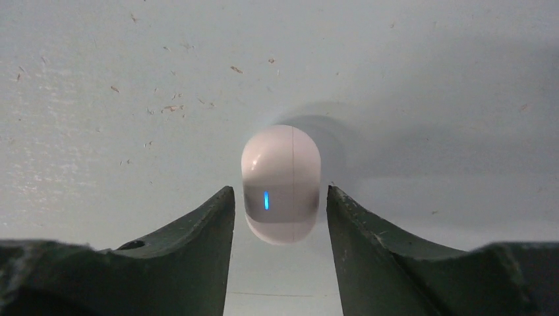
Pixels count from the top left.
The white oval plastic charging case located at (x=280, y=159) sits 12.9 centimetres from the camera.
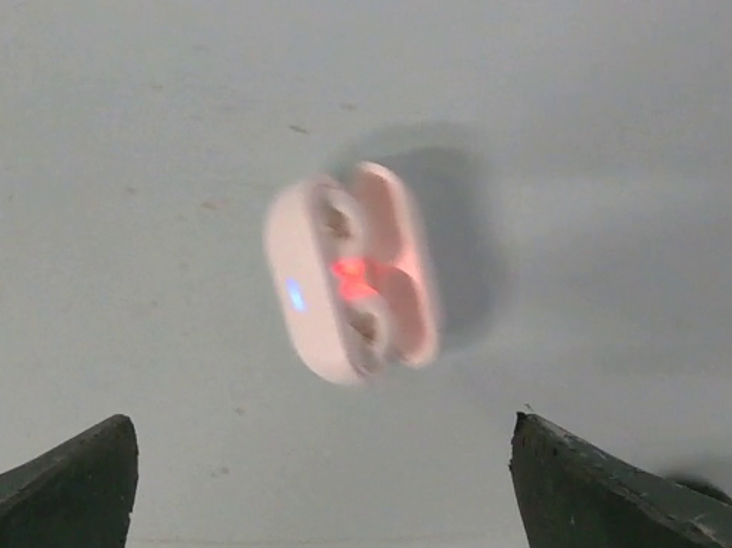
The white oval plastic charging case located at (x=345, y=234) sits 19.7 centimetres from the camera.
